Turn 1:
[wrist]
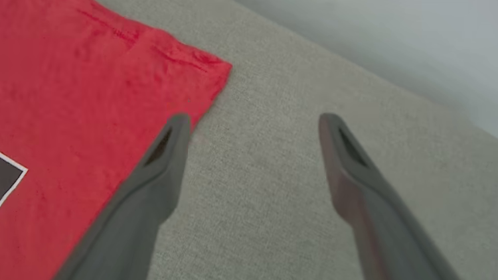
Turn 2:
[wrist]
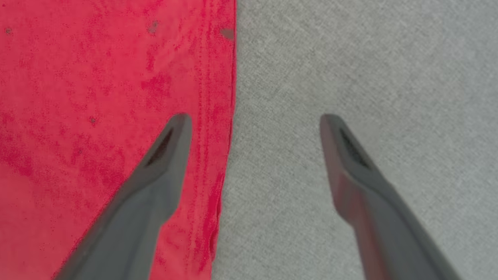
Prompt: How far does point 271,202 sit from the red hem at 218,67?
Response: ~9.2 cm

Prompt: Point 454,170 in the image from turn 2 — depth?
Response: 22.8 cm, roughly.

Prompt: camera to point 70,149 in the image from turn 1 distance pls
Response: 24.9 cm, roughly.

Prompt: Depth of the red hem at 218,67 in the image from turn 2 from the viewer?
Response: Approximately 17.5 cm.

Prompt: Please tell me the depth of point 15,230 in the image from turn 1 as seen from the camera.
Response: Its depth is about 23.0 cm.

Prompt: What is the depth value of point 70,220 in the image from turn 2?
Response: The depth is 18.8 cm.

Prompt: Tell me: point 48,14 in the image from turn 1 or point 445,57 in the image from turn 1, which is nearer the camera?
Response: Looks like point 48,14 in the image from turn 1.

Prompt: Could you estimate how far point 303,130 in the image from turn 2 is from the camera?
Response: Point 303,130 in the image from turn 2 sits about 19.7 cm away.

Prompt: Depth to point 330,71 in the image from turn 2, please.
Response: 18.8 cm.

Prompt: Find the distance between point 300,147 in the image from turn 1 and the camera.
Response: Estimated at 28.6 cm.

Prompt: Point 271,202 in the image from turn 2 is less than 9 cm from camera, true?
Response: nope

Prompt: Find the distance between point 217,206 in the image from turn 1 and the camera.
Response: Maybe 25.9 cm.

